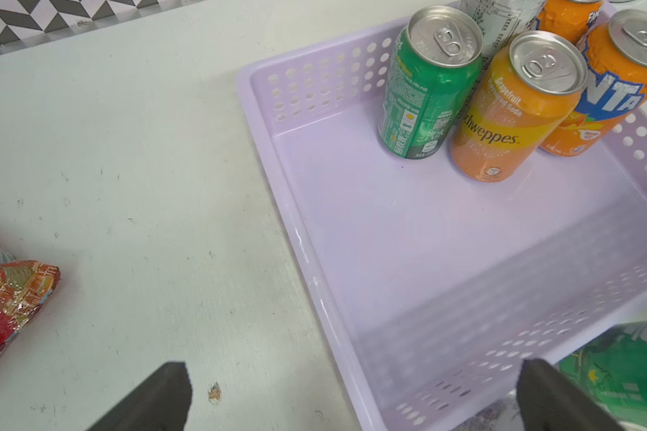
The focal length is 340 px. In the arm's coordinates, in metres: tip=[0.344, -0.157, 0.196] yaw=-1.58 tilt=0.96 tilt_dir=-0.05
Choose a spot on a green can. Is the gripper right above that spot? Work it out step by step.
Green can: at (435, 65)
Spot straight below the gripper: (326, 372)
Gap right in the image ≈ 0.071 m
Gap up in the image ≈ 0.175 m
Image right, in the arm's axes = (cos(yaw), sin(yaw)) = (cos(-1.58), sin(-1.58)) = (-0.009, -1.000)
Image up, in the arm's axes = (-sin(yaw), cos(yaw)) = (1.000, -0.009)
Move = gap right × image right + gap up × image up = 0.071 × (-0.009, -1.000) + 0.175 × (1.000, -0.009) = (0.174, -0.073) m
Goal = tip + move = (0.344, -0.157) + (0.174, -0.073) = (0.518, -0.230) m
Distance to move = √(0.174² + (-0.073)²) = 0.189 m
Lined up (within 0.02 m)? 0.189 ≥ 0.02, so no
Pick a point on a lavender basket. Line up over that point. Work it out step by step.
Lavender basket: at (462, 276)
Spot straight below the gripper: (326, 372)
Gap right in the image ≈ 0.113 m
Gap up in the image ≈ 0.067 m
Image right, in the arm's axes = (cos(yaw), sin(yaw)) = (cos(-1.58), sin(-1.58)) = (-0.009, -1.000)
Image up, in the arm's axes = (-sin(yaw), cos(yaw)) = (1.000, -0.009)
Move = gap right × image right + gap up × image up = 0.113 × (-0.009, -1.000) + 0.067 × (1.000, -0.009) = (0.066, -0.114) m
Goal = tip + move = (0.344, -0.157) + (0.066, -0.114) = (0.410, -0.271) m
Distance to move = √(0.066² + (-0.114)²) = 0.132 m
Already lined up (within 0.02 m)? 0.132 ≥ 0.02, so no
